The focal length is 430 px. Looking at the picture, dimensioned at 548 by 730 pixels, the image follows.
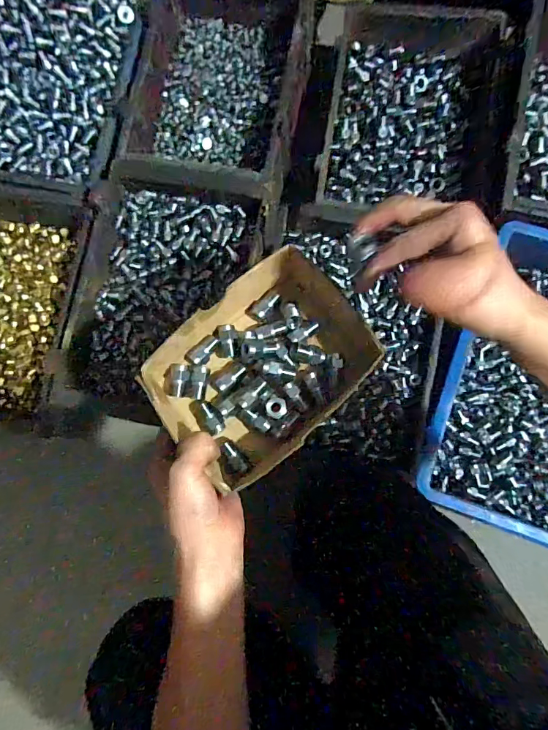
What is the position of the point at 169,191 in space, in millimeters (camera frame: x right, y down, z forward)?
(-153, -253, 623)

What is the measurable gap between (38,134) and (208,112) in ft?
0.869

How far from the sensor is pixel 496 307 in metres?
0.266

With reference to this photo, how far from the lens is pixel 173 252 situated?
61.4cm

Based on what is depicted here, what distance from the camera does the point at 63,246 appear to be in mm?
716

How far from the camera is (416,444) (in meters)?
0.561

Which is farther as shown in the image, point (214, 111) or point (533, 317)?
point (214, 111)

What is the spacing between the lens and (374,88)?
71.0cm

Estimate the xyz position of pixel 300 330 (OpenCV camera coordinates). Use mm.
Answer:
(23, -30, 375)

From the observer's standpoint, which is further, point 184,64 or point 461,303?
point 184,64

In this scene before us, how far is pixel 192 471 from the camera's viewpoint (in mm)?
307

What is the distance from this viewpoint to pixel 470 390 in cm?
63.2

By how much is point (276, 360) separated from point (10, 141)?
23.35 inches

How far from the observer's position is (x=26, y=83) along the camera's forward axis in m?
0.634

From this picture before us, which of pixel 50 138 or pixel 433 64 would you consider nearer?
pixel 50 138

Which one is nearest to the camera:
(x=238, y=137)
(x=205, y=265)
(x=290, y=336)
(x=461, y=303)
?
(x=461, y=303)

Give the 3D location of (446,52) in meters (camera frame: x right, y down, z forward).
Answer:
(0.286, -0.519, 0.724)

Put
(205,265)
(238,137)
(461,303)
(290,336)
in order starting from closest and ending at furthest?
(461,303) → (290,336) → (205,265) → (238,137)

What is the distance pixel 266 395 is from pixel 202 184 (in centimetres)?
39.4

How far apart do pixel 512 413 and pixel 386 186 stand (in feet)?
1.282

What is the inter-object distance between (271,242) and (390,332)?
212mm

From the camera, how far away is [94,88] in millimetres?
660

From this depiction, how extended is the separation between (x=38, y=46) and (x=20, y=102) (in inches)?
3.24
